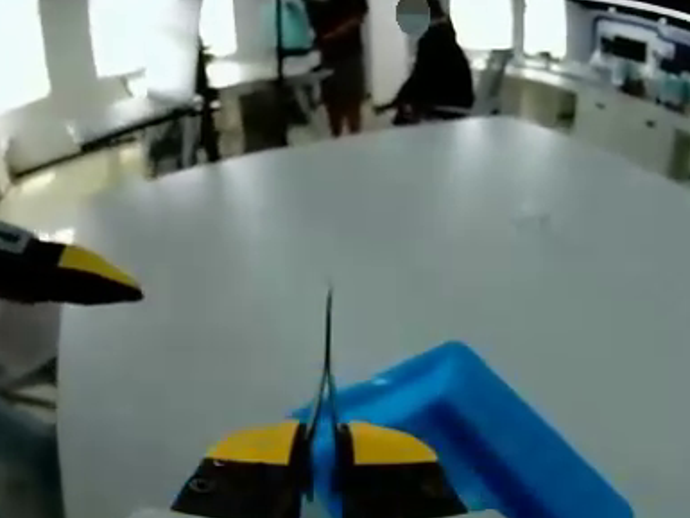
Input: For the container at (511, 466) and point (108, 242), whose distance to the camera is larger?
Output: point (108, 242)
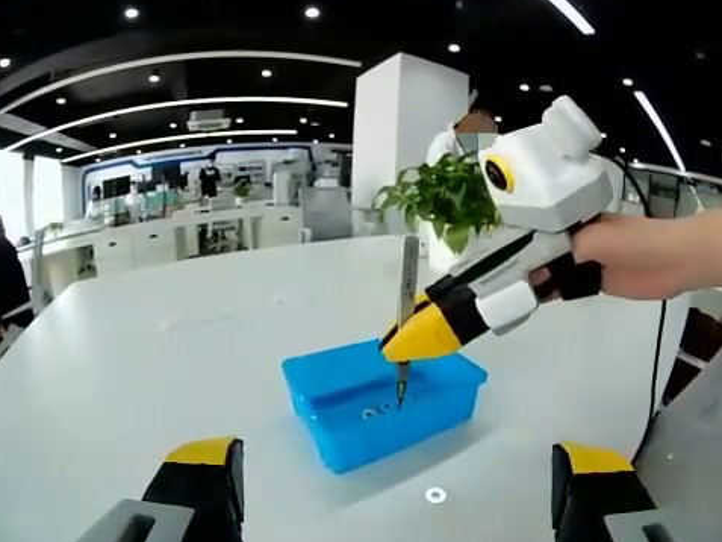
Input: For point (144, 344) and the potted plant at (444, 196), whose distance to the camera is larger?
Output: the potted plant at (444, 196)
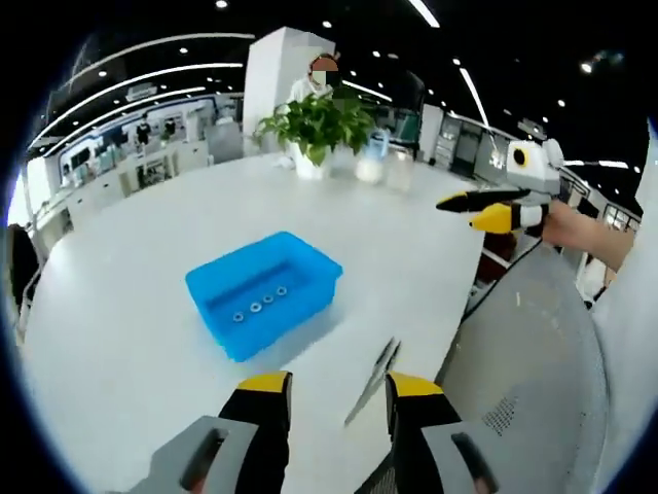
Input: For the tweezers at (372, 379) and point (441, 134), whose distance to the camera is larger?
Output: point (441, 134)
